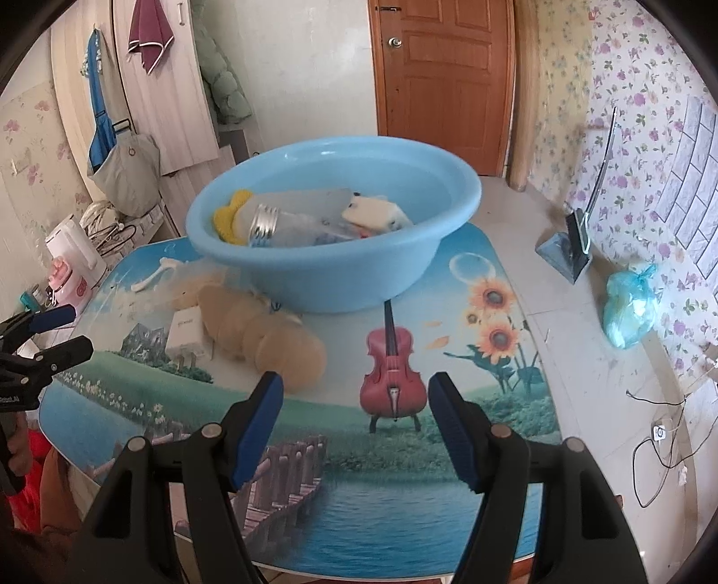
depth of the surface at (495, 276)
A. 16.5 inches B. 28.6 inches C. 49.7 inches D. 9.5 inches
D

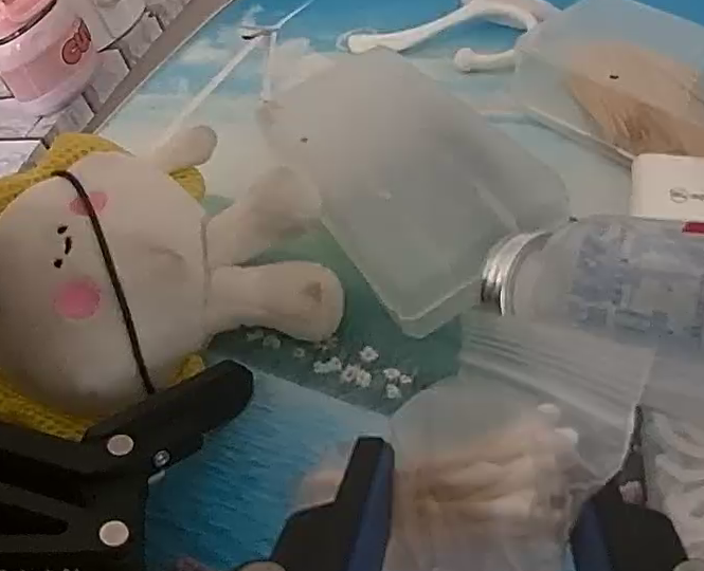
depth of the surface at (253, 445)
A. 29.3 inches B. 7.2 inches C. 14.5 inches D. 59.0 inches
B

